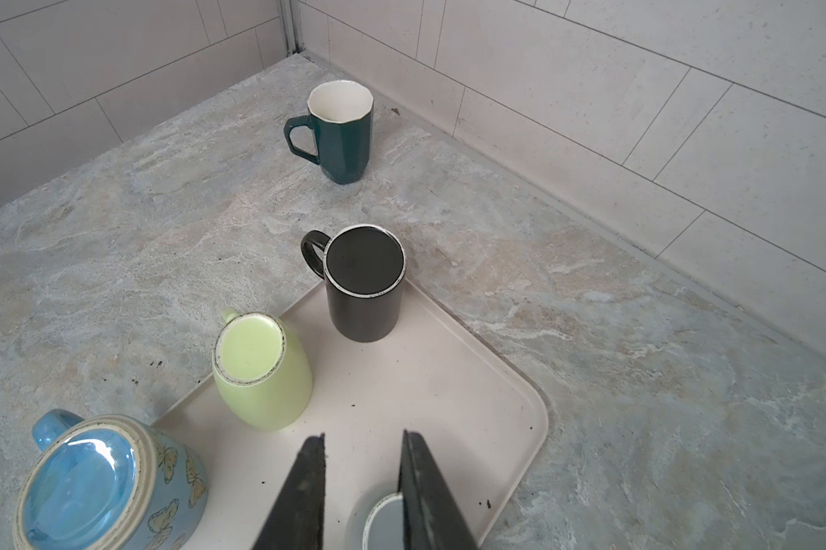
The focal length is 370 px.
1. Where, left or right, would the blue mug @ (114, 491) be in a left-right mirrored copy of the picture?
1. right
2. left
1
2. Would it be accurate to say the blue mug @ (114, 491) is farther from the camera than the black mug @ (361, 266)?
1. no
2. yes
1
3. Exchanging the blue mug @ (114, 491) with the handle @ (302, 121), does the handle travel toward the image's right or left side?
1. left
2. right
1
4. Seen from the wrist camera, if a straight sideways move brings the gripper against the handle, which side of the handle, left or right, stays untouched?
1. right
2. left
2
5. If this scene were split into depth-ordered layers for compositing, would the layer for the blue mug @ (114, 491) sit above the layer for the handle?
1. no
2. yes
2
